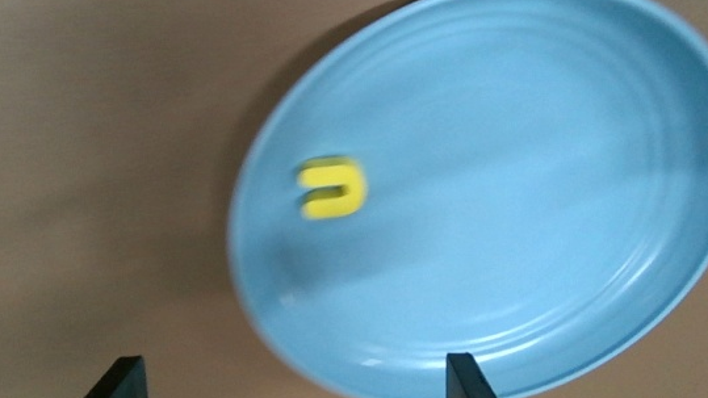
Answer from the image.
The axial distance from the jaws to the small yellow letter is 4 cm.
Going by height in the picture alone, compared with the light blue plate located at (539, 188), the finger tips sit lower.
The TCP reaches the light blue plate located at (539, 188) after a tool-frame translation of 10 cm right, 5 cm up and 5 cm forward.
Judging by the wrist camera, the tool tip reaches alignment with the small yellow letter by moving up.
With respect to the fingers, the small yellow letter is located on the right.
